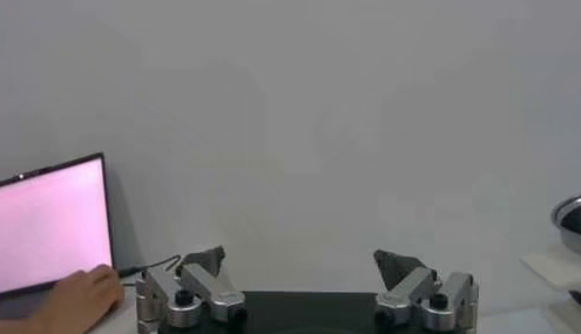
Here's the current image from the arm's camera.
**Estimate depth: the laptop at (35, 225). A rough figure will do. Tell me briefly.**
30 inches from the camera.

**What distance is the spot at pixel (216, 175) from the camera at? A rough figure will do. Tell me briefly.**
29 inches or so.

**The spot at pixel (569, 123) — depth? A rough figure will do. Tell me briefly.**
Roughly 24 inches.

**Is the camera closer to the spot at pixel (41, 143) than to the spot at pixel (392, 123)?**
No.

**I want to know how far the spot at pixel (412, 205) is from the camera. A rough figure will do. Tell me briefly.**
26 inches, roughly.

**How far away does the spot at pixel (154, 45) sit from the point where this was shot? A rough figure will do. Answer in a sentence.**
The depth is 29 inches.

